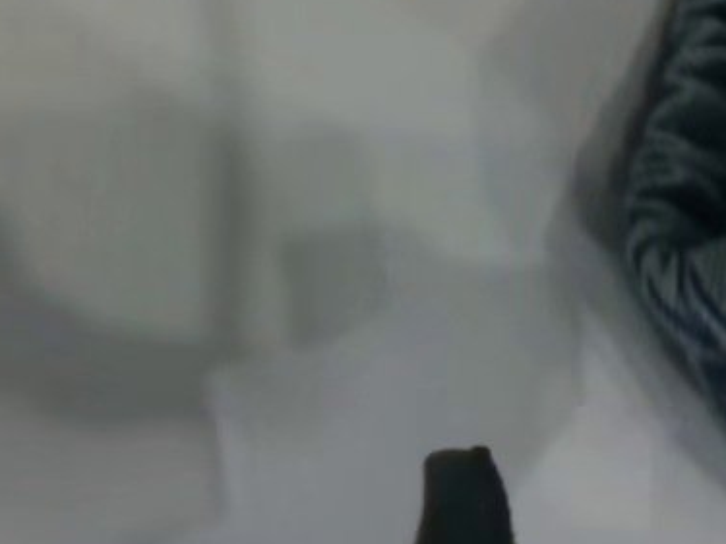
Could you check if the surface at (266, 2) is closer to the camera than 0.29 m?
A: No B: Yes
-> B
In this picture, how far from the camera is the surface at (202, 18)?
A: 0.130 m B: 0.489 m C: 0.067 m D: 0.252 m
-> A
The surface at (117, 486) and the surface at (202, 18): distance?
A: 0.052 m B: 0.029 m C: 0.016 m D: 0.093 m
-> A
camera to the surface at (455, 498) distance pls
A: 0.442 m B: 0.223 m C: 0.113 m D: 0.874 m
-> C
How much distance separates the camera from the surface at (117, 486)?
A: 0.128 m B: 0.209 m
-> A
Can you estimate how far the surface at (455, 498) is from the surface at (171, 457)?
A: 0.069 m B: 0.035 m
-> B
